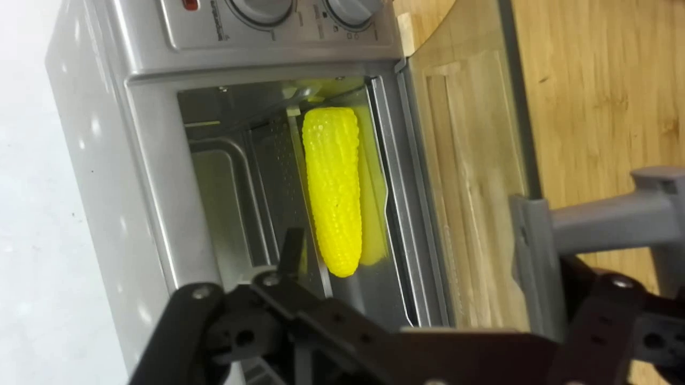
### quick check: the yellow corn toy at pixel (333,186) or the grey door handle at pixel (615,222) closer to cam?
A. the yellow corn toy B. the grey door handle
B

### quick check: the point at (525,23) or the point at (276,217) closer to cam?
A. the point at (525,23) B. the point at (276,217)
A

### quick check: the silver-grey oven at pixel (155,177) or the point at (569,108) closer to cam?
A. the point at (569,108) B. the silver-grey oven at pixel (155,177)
B

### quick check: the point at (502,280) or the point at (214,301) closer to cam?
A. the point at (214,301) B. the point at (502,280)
A

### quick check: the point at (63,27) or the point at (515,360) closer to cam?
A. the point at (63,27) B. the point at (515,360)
B

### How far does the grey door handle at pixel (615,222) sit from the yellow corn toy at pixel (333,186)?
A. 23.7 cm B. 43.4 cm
A

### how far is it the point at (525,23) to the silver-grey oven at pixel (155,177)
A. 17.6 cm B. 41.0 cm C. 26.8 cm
C

